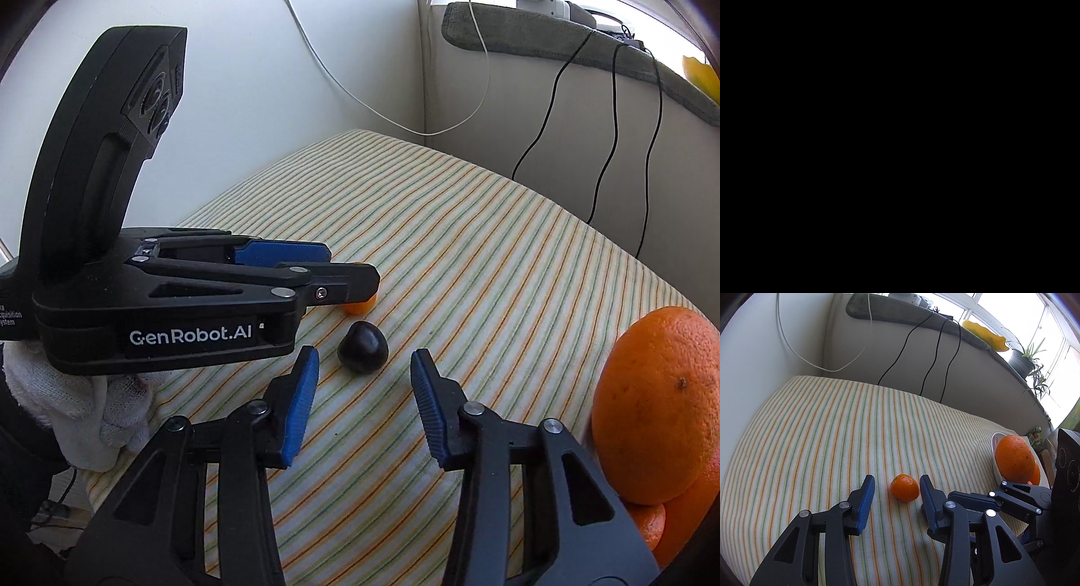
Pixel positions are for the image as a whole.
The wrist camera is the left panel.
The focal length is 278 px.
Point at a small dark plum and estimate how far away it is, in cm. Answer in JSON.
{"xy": [362, 345], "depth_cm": 13.0}
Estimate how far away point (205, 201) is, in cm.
26.7
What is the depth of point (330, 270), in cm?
12.3
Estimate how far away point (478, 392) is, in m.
0.120
